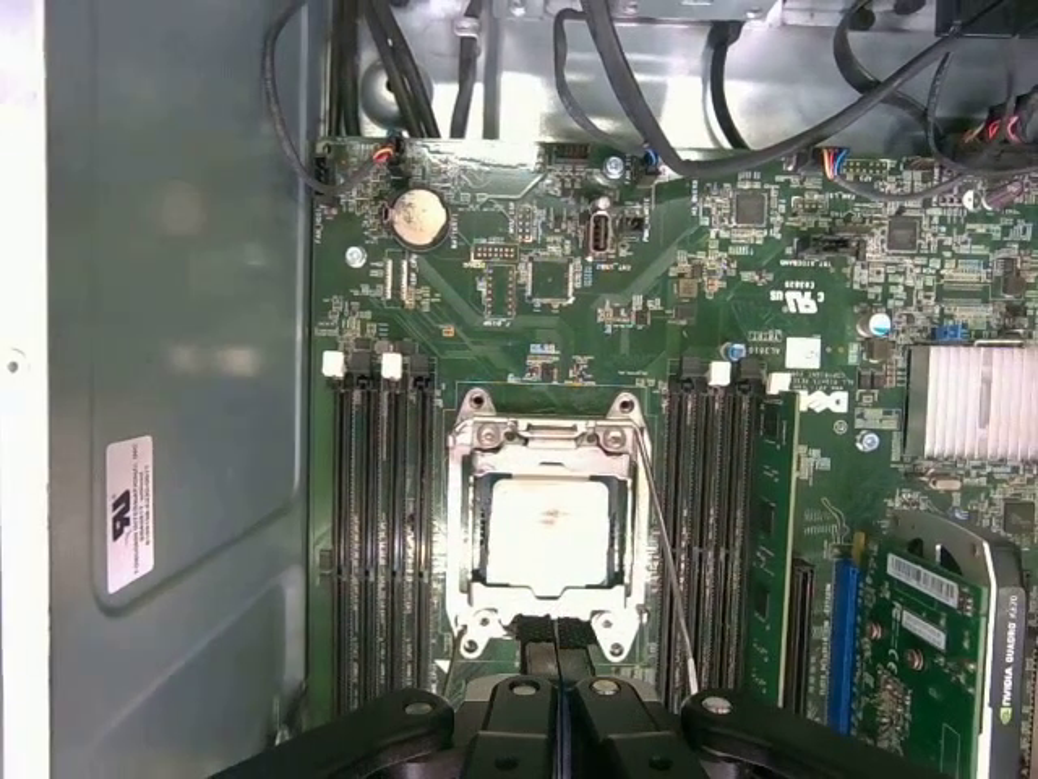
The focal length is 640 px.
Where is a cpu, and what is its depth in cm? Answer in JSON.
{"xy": [552, 537], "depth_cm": 23.9}
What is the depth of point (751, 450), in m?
0.241
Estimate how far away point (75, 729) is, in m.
0.117
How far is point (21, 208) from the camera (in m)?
0.092
